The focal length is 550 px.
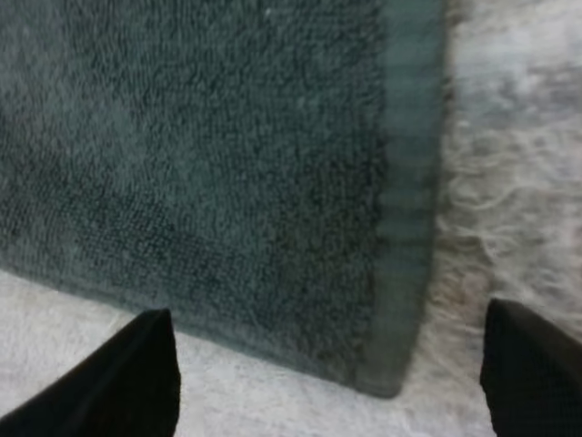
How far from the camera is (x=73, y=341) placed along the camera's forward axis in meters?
0.23

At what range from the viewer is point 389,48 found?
122mm

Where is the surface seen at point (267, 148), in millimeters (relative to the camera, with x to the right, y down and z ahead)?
(-8, -21, 147)

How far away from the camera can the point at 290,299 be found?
0.518 feet

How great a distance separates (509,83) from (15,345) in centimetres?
23.7

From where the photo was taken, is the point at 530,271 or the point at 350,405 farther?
the point at 350,405

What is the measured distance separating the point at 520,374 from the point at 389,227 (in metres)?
0.05

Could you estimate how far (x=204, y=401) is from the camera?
0.629ft

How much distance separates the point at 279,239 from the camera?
0.15 meters

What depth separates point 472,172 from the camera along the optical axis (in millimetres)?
121

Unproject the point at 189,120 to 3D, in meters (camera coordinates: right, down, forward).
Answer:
(-0.031, -0.030, 0.159)

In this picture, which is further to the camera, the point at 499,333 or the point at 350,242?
the point at 350,242

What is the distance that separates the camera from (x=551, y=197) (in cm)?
11.4

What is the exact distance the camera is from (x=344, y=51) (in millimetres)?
128

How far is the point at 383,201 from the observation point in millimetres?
133

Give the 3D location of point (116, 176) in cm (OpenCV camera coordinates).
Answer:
(-5.9, -1.7, 18.2)

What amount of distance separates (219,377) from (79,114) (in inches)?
3.88

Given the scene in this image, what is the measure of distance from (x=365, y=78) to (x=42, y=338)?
0.19m

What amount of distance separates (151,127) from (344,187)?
2.59 inches

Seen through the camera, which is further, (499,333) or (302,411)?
(302,411)

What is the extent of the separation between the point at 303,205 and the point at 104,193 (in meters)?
0.08
